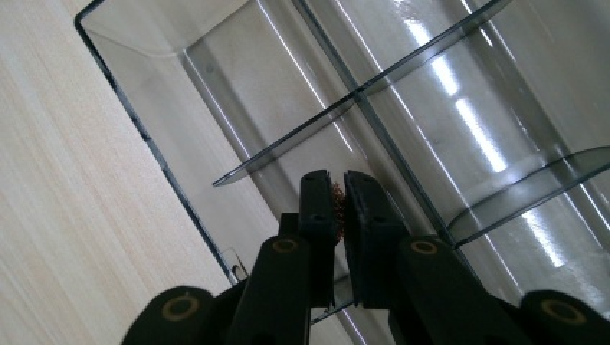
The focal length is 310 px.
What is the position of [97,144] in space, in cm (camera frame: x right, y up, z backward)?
(-9.8, 1.3, -14.7)

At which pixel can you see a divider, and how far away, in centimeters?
(288, 147), 13.0 centimeters

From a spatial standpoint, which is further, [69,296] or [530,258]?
[69,296]

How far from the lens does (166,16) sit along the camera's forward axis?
136 millimetres

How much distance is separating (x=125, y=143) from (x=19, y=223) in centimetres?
7.4

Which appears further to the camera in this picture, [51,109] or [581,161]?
[51,109]

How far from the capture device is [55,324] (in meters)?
0.16

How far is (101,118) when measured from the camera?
14.6 centimetres

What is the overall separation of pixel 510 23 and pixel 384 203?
0.09 meters

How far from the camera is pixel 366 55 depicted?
122 mm

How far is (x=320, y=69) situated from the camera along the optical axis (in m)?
0.12

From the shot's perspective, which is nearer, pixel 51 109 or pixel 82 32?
pixel 82 32

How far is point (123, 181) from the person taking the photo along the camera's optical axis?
0.480 feet

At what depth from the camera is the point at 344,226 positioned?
9.6cm

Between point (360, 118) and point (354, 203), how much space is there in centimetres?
5.0

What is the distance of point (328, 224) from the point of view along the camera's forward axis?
7.6cm

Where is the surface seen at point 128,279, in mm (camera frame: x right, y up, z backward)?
(-85, -52, -150)

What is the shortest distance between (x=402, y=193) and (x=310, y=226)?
6.1 centimetres
